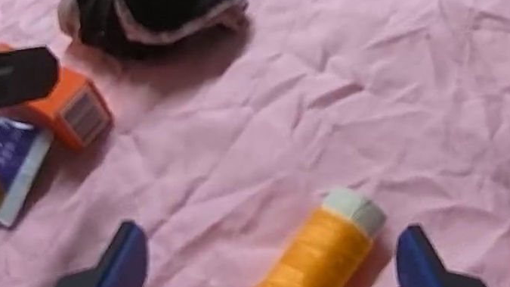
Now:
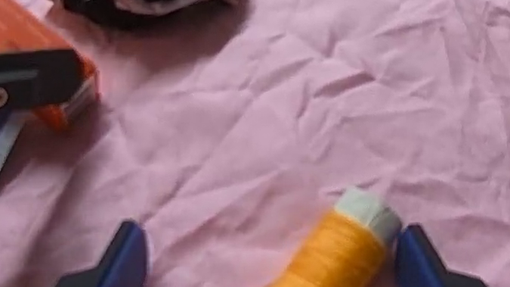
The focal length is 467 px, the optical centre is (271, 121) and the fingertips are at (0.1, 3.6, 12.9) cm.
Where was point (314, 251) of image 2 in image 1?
[303, 243]
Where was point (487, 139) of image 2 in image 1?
[470, 136]
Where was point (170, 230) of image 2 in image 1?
[180, 234]
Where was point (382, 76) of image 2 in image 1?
[371, 85]
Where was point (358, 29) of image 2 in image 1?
[349, 43]
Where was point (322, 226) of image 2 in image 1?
[310, 221]
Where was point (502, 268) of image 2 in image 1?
[484, 254]
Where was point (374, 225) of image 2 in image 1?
[357, 217]
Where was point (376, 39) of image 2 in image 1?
[366, 52]
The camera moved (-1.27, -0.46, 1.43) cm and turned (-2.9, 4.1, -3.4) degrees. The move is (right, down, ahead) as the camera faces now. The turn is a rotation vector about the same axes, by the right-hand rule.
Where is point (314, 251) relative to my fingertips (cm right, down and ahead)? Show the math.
Match in image 1: (303, 243)
Lens distortion: small
With the camera's turn undone = (303, 243) rotated by (2.9, -4.1, 3.4) degrees = (263, 219)
Disparity in x = 263 - 314 = -51 px
Pixels from centre = 263 - 271 = -8 px
Depth = (focal length · move right - pixels from centre · move ahead) / disparity = (467 · (-1.27) - (-8) · 1.43) / (-51) = (-593.09 - (-11.44)) / (-51) = -581.65 / (-51) = 11.4 cm
Right of the camera = (x - centre x) · depth / focal length = (314 - 271) · 11.4 / 467 = 1.0 cm
Down from the camera = (y - centre y) · depth / focal length = (251 - 121) · 11.4 / 467 = 3.2 cm
Offset = (right, down, depth) - fingertips = (1.0, 3.2, 11.4) - (0.1, 3.6, 12.9) = (0.9, -0.4, -1.5) cm
Would the fingertips close on that exact spot? yes
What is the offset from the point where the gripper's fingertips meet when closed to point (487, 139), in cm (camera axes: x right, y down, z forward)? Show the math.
Match in image 1: (470, 136)
Lens distortion: large, but it has little effect on this depth
With the camera's turn undone = (470, 136) rotated by (2.9, -4.1, 3.4) degrees = (431, 123)
Disparity in x = 431 - 487 = -56 px
Pixels from centre = 431 - 271 = 160 px
Depth = (focal length · move right - pixels from centre · move ahead) / disparity = (467 · (-1.27) - 160 · 1.43) / (-56) = (-593.09 - 228.8) / (-56) = -821.89 / (-56) = 14.7 cm
Right of the camera ≈ 7.4 cm
Down from the camera ≈ 0.6 cm
Offset = (right, down, depth) - fingertips = (7.4, 0.6, 14.7) - (0.1, 3.6, 12.9) = (7.3, -3.0, 1.8) cm
Would the fingertips close on that exact spot? no
